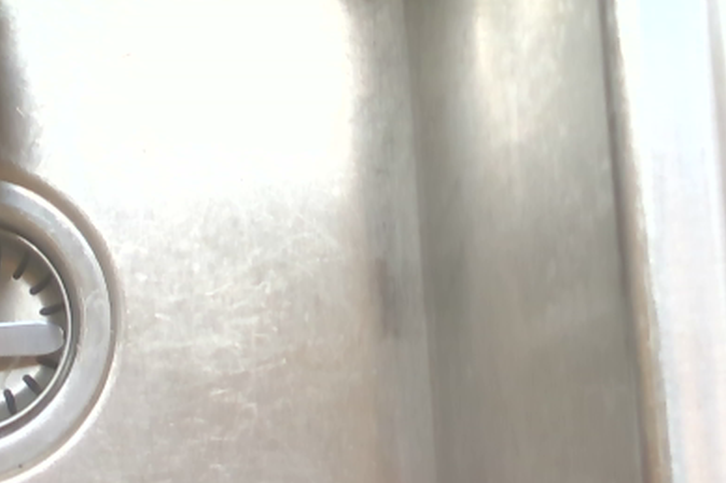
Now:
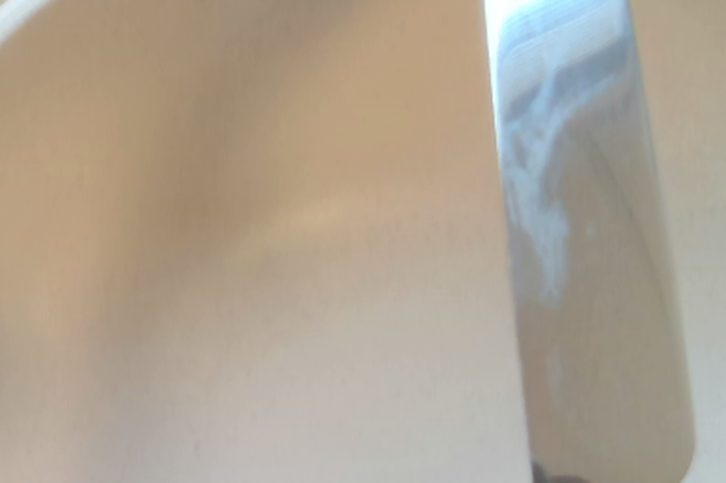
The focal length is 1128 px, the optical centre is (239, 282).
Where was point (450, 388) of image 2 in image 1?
out of view
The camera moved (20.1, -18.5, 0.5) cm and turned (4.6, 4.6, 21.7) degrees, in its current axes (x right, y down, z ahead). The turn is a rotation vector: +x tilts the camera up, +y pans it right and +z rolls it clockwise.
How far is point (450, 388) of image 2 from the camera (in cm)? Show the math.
Match in image 1: out of view, so can't triangulate
Depth ≈ 22.1 cm
